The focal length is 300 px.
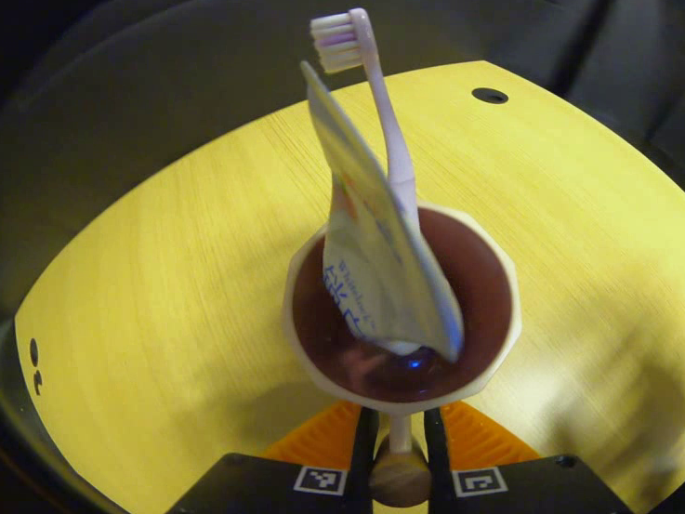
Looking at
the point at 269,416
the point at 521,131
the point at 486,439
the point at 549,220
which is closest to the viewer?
the point at 486,439

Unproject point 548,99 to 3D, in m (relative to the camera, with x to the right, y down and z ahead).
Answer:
(0.300, -0.287, 0.318)

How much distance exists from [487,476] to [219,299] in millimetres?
235

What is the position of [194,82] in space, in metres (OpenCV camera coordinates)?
(-0.163, -0.197, 0.226)

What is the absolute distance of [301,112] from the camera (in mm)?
352

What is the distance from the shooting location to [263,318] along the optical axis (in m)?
0.223

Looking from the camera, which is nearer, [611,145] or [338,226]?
[338,226]

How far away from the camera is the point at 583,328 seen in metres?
0.171

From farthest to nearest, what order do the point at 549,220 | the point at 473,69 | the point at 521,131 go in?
the point at 473,69, the point at 521,131, the point at 549,220

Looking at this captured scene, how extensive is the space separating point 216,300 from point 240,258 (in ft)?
0.152

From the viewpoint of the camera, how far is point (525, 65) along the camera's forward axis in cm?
38.0

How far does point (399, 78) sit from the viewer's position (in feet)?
1.209

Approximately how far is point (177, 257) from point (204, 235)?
3.7 cm

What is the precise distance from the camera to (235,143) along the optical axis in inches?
13.46

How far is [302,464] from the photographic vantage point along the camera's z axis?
7.0 cm

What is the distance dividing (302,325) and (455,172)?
24.4cm

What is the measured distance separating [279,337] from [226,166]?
0.234 meters

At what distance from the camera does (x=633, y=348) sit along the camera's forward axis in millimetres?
147

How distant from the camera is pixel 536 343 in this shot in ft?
0.575

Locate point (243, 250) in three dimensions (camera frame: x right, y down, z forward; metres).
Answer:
(-0.089, -0.007, 0.258)

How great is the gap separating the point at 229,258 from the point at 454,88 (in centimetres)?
38.7

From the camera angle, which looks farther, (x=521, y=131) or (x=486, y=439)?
(x=521, y=131)

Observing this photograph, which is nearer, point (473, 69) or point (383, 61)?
point (383, 61)
